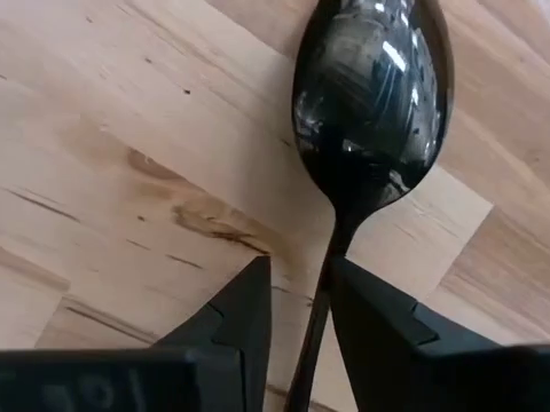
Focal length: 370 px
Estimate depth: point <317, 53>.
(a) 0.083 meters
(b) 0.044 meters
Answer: a
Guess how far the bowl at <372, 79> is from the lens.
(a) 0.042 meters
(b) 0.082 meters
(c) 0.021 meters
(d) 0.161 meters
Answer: b
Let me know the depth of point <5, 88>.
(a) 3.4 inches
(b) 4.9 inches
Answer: a
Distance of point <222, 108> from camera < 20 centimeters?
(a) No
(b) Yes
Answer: b
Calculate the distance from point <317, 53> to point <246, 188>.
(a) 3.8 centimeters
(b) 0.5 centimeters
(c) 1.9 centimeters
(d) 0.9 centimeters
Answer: a
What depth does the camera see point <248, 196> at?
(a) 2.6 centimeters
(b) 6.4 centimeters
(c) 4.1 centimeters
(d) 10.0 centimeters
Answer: d
